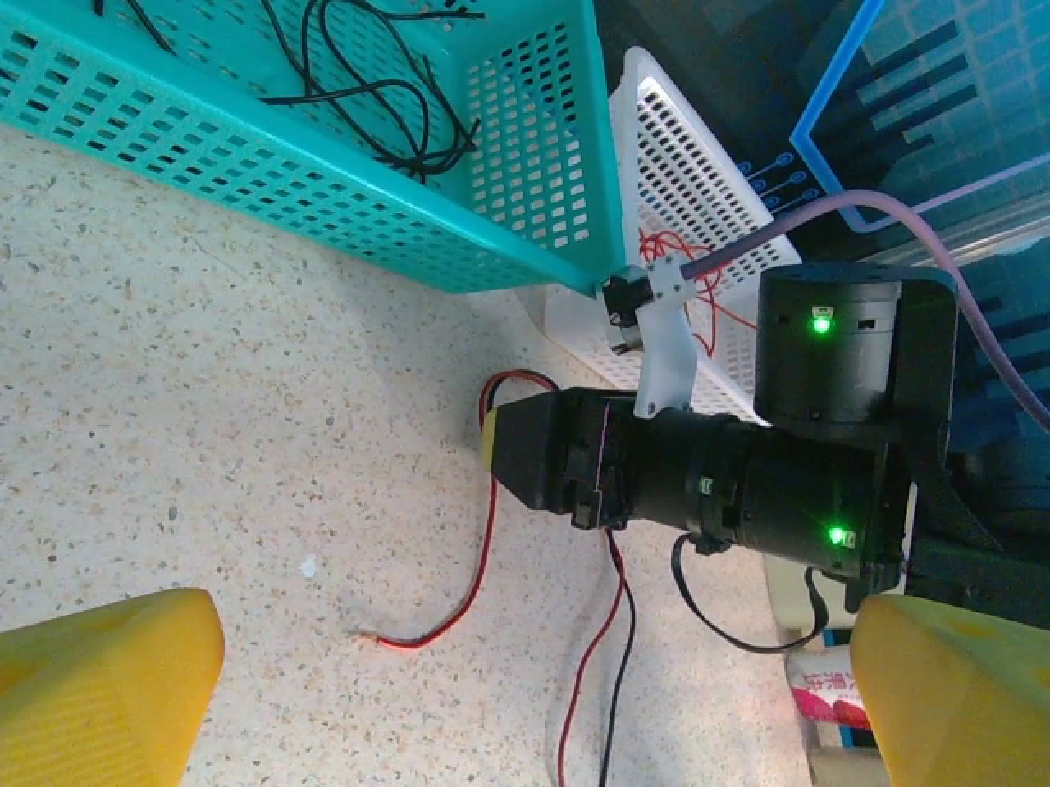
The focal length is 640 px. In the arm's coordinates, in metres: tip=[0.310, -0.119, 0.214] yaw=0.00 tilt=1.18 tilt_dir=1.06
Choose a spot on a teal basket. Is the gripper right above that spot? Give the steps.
Teal basket: at (527, 212)
Going straight down, the gripper lands at: (76, 669)
Offset right in the picture: about 0.155 m
Offset up in the picture: about 0.270 m
Picture right, in the arm's axes = (cos(yaw), sin(yaw)) = (cos(0.00), sin(0.00)) = (1.000, 0.000)
Picture up, in the arm's axes = (-sin(yaw), cos(yaw)) = (0.000, 1.000)
Move = offset right * picture right + offset up * picture up = 0.155 * (1.000, 0.000) + 0.270 * (0.000, 1.000) = (0.155, 0.270) m
New position = tip + move = (0.310, -0.119) + (0.155, 0.270) = (0.465, 0.151) m
Length of the move = sqrt(0.155^2 + 0.270^2) = 0.311 m
Lined up (within 0.02 m)? 0.311 >= 0.02, so no
